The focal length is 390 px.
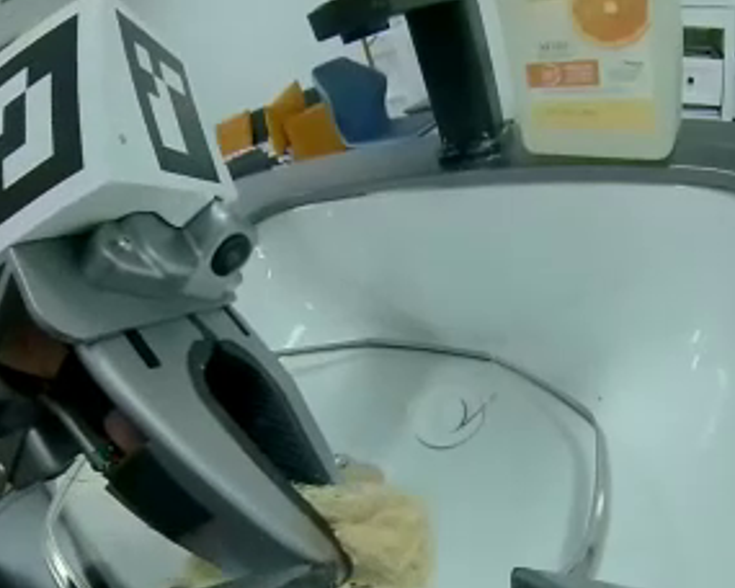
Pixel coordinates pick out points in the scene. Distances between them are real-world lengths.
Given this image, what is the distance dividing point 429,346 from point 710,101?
222.1cm

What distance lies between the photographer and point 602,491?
182 mm

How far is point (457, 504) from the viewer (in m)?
0.22

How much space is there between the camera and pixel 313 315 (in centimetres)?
38.9

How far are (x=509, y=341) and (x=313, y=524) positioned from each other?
0.762 feet

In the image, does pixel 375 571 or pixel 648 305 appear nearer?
pixel 375 571

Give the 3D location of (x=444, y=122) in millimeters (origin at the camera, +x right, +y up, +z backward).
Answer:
(53, 126, -280)

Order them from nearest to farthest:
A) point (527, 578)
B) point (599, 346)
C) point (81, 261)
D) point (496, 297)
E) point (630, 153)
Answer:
point (527, 578)
point (81, 261)
point (630, 153)
point (599, 346)
point (496, 297)

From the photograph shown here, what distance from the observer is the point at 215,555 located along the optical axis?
0.10m

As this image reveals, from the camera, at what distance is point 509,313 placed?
288 millimetres

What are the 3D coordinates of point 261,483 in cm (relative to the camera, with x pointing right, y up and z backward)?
(-3.2, -5.4, -10.4)

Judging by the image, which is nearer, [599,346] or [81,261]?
[81,261]

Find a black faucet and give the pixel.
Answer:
(426,6)

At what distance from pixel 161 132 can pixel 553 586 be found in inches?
6.17

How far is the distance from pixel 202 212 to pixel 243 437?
0.08m

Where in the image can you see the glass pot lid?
[496, 483]

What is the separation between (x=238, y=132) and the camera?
3.87m

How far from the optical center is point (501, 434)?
0.25m

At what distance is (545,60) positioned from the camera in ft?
0.64
